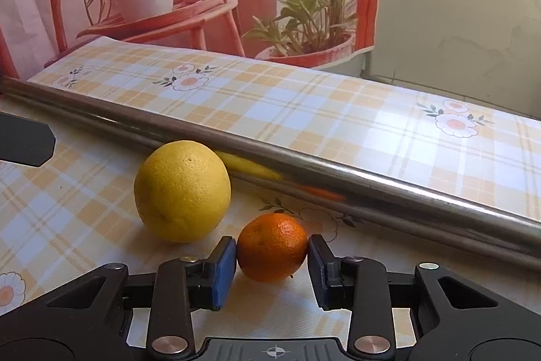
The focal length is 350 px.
Of the big yellow lemon and the small orange, the shallower in depth is the small orange.
The big yellow lemon is roughly 0.054 metres across.
The range from the camera to the long steel tube is 0.190 metres.
